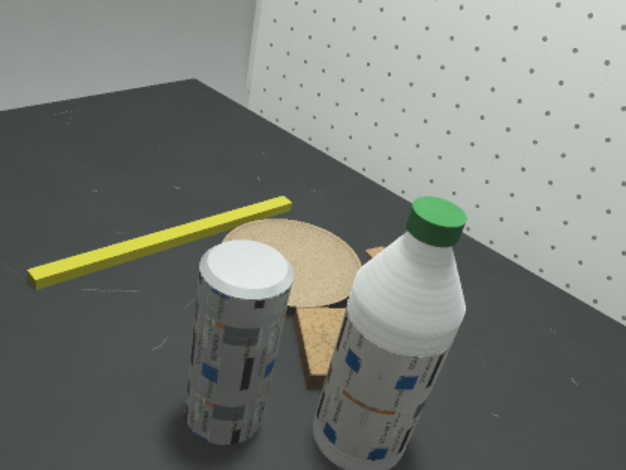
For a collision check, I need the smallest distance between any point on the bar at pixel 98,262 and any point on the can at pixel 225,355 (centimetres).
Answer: 15.7
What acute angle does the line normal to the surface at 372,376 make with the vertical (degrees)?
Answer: 90
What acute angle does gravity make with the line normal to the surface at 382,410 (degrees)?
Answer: 90
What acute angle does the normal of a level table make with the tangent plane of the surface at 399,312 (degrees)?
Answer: 29
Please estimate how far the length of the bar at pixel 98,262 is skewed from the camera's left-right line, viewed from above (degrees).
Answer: 42
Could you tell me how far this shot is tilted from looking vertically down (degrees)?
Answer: 57
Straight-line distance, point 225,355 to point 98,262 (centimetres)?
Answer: 21.6
